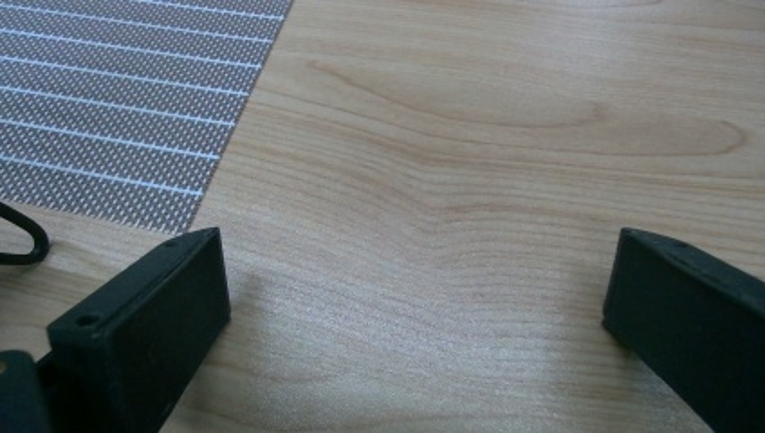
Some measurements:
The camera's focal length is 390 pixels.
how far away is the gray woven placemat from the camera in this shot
12.6 centimeters

